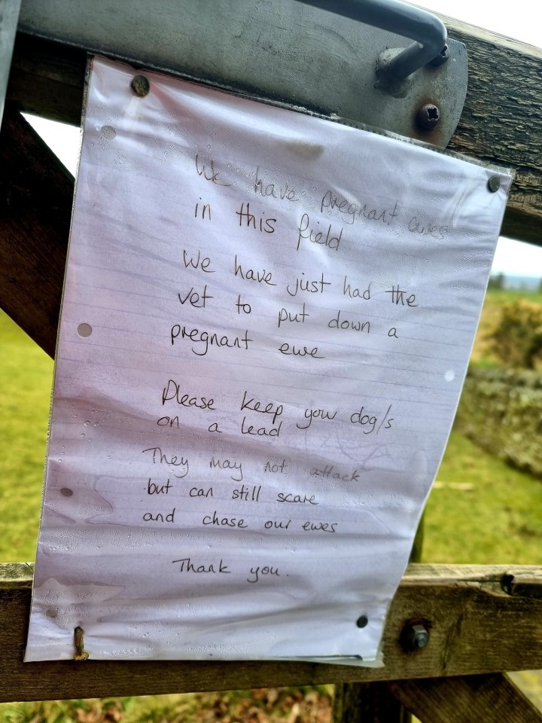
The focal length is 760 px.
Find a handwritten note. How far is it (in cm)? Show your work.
Pixel: (248, 376)
Edge pixels: (189, 656), (302, 114)
Span in the image = sqrt((302 - 189)**2 + (656 - 114)**2) = 554 px
Actual span ~ 29.0 cm
Distance = focal length * actual span / span in the image = 760 * 29.0 / 554 = 39.8 cm
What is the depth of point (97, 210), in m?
0.36
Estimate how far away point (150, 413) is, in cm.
38.5
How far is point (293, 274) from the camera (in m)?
0.40
